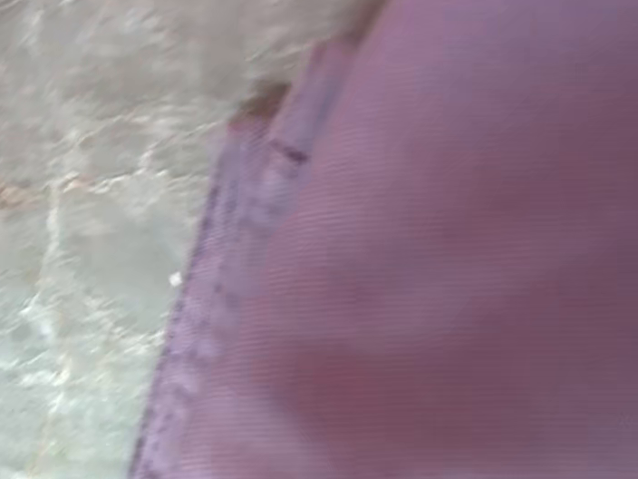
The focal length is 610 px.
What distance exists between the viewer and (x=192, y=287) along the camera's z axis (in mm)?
188

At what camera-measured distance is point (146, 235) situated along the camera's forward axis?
19.1cm

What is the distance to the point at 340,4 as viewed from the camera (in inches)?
7.62

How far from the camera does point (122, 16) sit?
19.7 cm

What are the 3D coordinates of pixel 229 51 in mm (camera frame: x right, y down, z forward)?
(-29, -55, 194)

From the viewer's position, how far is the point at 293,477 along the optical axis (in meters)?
0.14

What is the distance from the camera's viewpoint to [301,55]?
0.633ft

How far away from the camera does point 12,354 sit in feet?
0.62

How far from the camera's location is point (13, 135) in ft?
0.64

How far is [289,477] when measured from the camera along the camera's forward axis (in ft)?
0.47
